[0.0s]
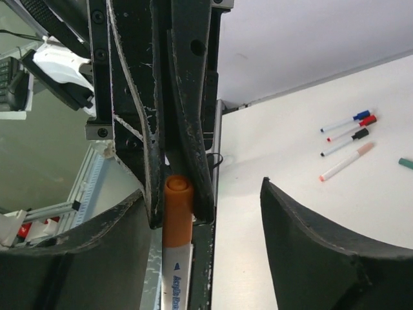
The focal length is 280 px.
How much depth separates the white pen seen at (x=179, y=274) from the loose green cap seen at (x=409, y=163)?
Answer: 14.6 inches.
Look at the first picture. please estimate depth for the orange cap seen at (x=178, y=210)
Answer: 4.1 inches.
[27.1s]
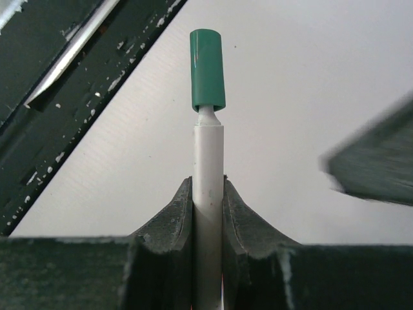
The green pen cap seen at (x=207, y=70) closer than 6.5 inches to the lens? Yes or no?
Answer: Yes.
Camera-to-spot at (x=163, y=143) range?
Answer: 10.6 inches.
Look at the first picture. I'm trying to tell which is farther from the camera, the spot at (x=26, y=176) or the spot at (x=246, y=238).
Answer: The spot at (x=26, y=176).
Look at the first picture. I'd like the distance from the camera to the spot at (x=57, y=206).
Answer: 37.1 inches.
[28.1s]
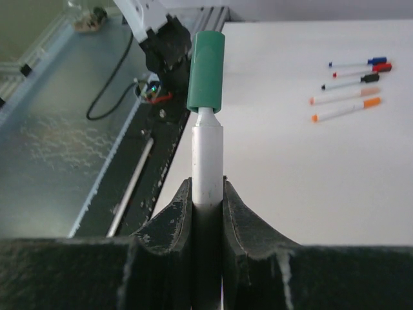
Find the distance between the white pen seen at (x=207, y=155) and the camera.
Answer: 4.1 inches.
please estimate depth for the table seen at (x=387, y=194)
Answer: 15.9 inches.
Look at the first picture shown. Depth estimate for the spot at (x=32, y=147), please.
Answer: 62.0 inches.
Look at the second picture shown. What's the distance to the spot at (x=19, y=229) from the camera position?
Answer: 10.2 inches.
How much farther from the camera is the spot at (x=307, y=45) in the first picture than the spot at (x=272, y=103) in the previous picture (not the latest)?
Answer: 16.9 inches.
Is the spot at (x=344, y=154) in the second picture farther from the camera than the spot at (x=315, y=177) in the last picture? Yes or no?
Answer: No.
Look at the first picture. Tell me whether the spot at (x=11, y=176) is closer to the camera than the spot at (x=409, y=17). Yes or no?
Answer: No.
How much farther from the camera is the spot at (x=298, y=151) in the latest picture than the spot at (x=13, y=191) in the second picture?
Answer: 8.5 inches.
